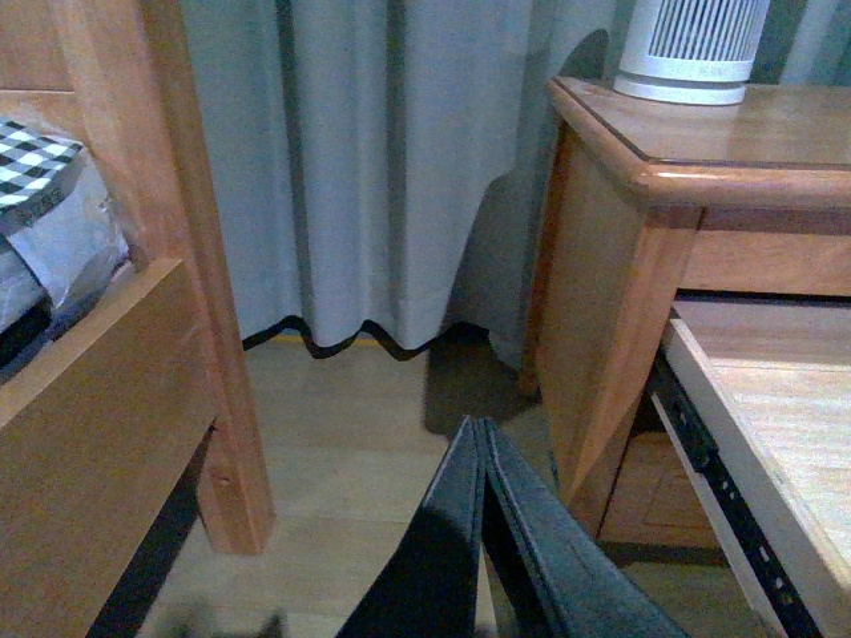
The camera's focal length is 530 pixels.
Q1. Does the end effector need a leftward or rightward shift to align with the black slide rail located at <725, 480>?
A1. Right.

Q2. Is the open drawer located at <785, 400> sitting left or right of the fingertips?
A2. Right.

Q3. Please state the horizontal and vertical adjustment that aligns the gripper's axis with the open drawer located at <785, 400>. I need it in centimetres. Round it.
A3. 23 cm right, 15 cm down.

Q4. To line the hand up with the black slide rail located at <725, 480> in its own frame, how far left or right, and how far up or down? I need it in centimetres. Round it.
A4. 16 cm right, 15 cm down.

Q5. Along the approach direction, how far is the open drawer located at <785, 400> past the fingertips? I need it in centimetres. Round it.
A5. 20 cm.

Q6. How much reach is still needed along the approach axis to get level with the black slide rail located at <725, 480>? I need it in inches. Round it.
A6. 5 in.

